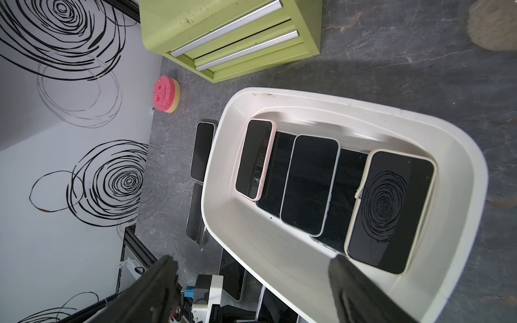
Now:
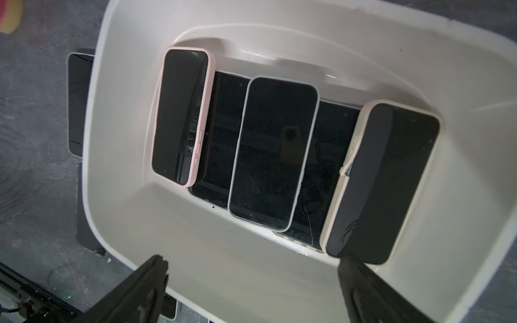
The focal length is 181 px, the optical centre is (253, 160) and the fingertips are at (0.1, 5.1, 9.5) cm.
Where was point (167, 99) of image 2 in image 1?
[247, 147]
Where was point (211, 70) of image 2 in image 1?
[273, 131]
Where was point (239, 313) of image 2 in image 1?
[285, 288]
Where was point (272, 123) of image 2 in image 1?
[309, 163]
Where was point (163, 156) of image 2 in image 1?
[242, 180]
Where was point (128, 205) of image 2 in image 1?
[220, 209]
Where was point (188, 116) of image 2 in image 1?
[257, 155]
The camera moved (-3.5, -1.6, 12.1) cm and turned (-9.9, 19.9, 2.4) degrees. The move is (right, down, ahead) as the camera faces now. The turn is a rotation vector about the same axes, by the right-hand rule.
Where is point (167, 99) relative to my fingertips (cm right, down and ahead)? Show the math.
In image 1: (247, 147)
Lens distortion: small, but non-square pixels can throw off triangulation
Depth by eye ≈ 22.5 cm
Right of the camera ≈ -10.6 cm
Down from the camera ≈ -7.1 cm
Offset = (right, down, depth) - fingertips = (-10.6, -7.1, 22.5) - (0.1, 5.1, 9.5) = (-10.7, -12.2, 13.0) cm
Would closing now pinch that exact spot? no
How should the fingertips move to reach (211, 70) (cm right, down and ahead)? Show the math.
In image 1: (273, 131)
Lens distortion: small, but non-square pixels can throw off triangulation
Depth by eye ≈ 20.2 cm
Right of the camera ≈ -4.6 cm
Down from the camera ≈ -9.4 cm
Offset = (right, down, depth) - fingertips = (-4.6, -9.4, 20.2) - (0.1, 5.1, 9.5) = (-4.7, -14.5, 10.7) cm
Would closing now pinch that exact spot? no
